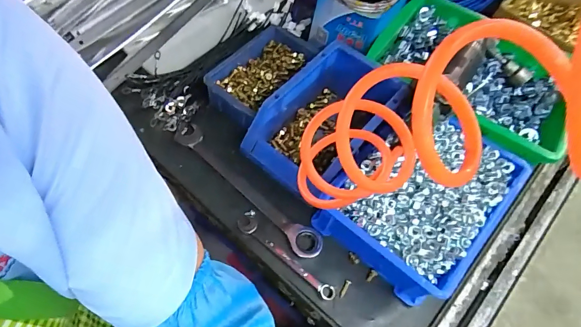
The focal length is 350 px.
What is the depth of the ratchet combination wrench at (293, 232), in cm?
42.6
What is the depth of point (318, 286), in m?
0.389
